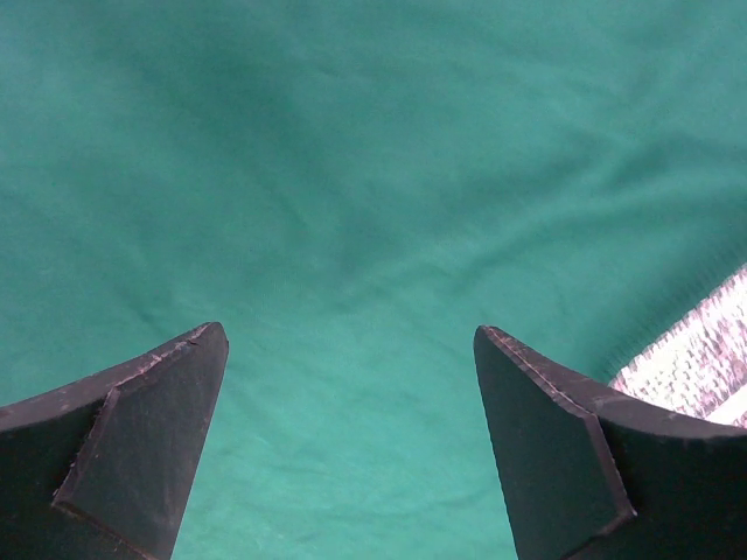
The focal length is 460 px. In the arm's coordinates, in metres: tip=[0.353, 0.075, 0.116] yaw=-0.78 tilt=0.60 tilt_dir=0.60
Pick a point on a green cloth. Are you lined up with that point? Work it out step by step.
Green cloth: pixel (351, 181)
Spot straight below the gripper: (332, 259)
Offset right in the image: about 0.011 m
Offset up in the image: about 0.040 m
Image right, in the arm's axes = (cos(yaw), sin(yaw)) = (cos(-0.78), sin(-0.78)) = (0.711, -0.703)
Image up, in the arm's axes = (-sin(yaw), cos(yaw)) = (0.703, 0.711)
Move = offset right * image right + offset up * image up = 0.011 * (0.711, -0.703) + 0.040 * (0.703, 0.711) = (0.036, 0.021) m
Goal = tip + move = (0.353, 0.075) + (0.036, 0.021) = (0.389, 0.096) m
Distance to move = sqrt(0.036^2 + 0.021^2) = 0.042 m
Lined up (within 0.02 m)? 0.042 >= 0.02, so no
